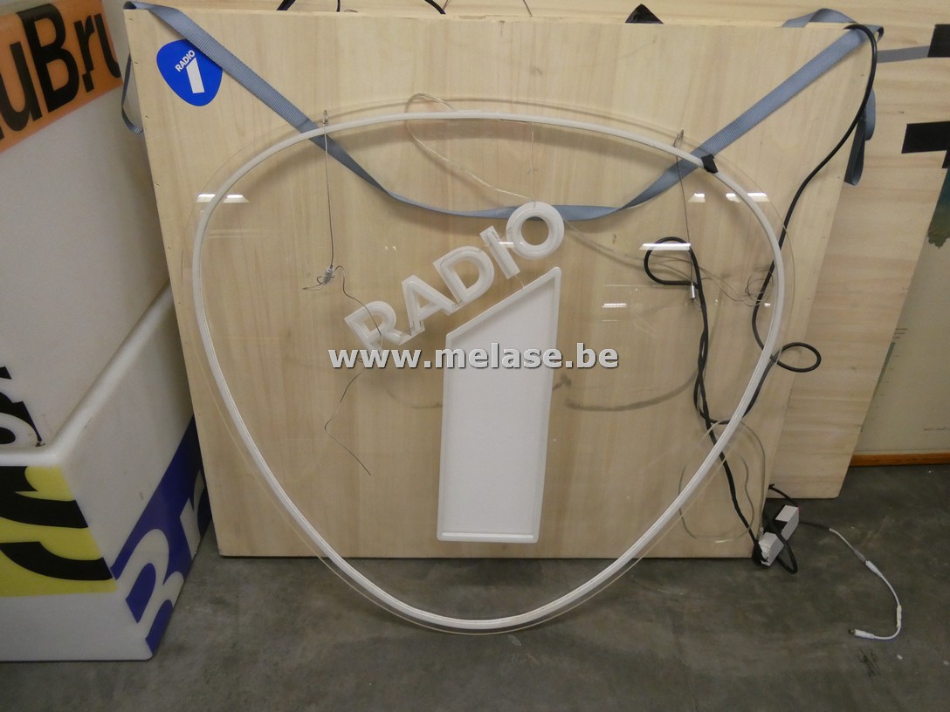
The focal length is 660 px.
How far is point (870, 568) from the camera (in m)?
1.37
